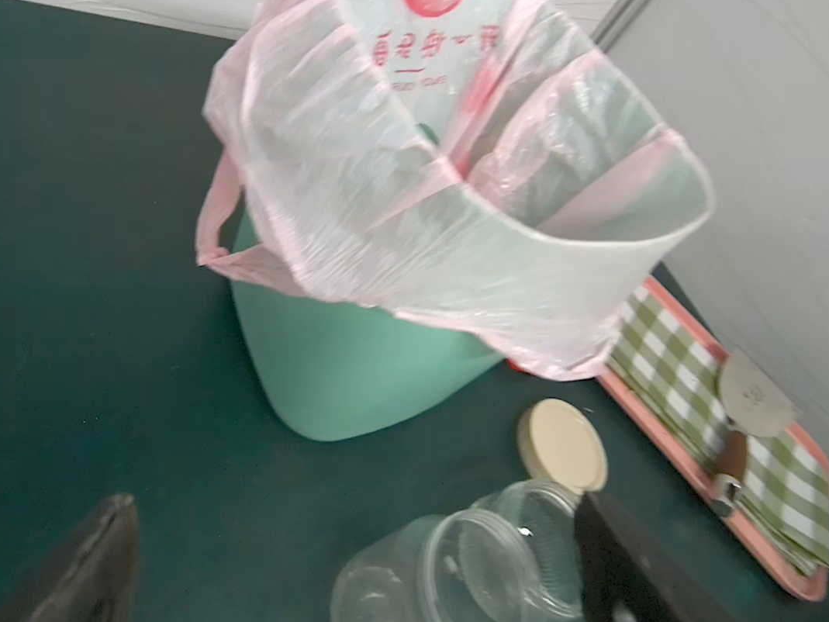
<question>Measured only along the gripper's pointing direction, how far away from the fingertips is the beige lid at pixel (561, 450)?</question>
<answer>0.27m or so.</answer>
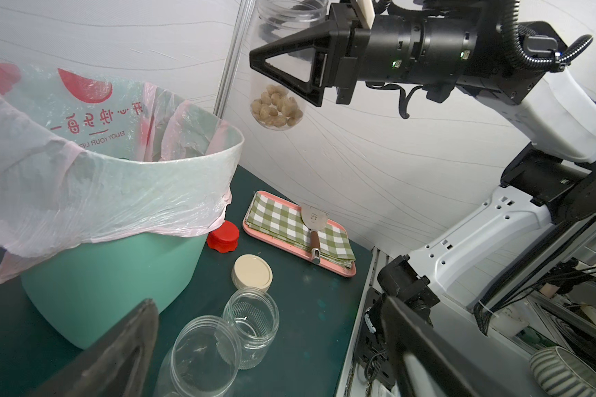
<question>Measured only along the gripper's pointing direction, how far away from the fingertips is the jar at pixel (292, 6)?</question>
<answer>0.18m or so.</answer>
